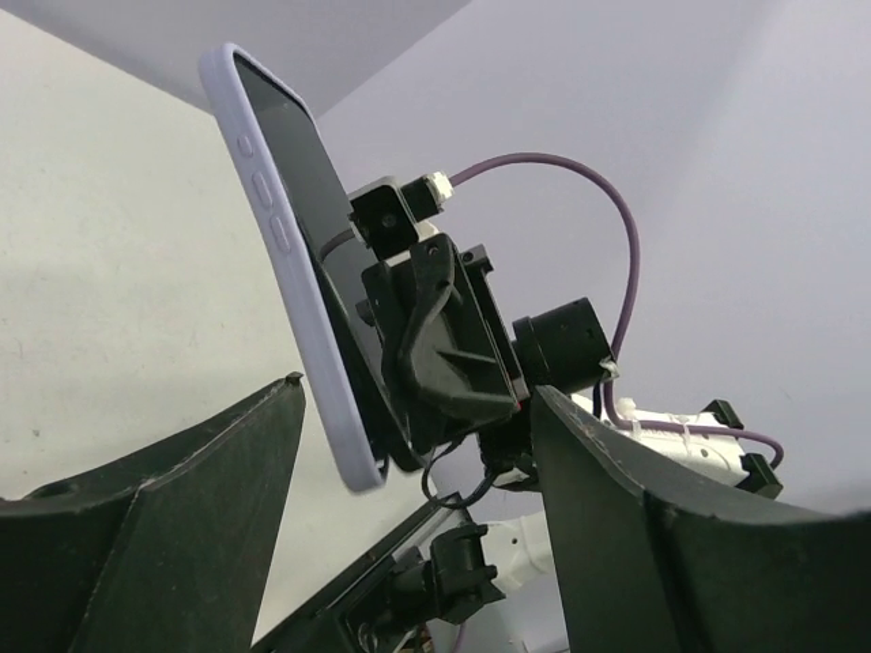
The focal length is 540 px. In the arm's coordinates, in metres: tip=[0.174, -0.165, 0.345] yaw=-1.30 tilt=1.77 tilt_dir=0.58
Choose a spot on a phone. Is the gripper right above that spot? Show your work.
Phone: pixel (301, 204)
Where the gripper would land: (339, 435)
Gap right in the picture ≈ -0.054 m
Gap up in the picture ≈ 0.048 m
Picture right, in the arm's axes = (cos(yaw), sin(yaw)) = (cos(-1.30), sin(-1.30)) = (0.267, -0.964)
Picture up, in the arm's axes = (-sin(yaw), cos(yaw)) = (0.964, 0.267)
Move = gap right × picture right + gap up × picture up = -0.054 × (0.267, -0.964) + 0.048 × (0.964, 0.267) = (0.032, 0.065) m
New position = tip + move = (0.174, -0.165) + (0.032, 0.065) = (0.206, -0.100) m
Distance to move = √(0.032² + 0.065²) = 0.072 m
Lined up (within 0.02 m)? 0.072 ≥ 0.02, so no
